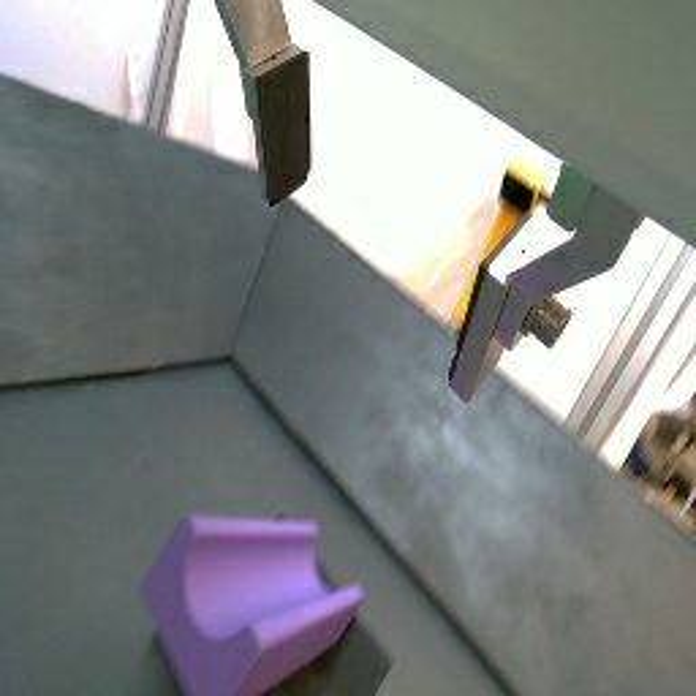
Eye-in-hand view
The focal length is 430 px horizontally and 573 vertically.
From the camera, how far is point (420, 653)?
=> The depth is 36.4 cm.
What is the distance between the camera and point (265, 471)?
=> The camera is 43.6 cm from point (265, 471).
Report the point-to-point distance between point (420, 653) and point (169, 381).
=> I'd say 32.2 cm.
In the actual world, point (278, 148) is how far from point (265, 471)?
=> Straight line: 32.9 cm.
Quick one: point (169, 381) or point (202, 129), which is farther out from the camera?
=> point (202, 129)
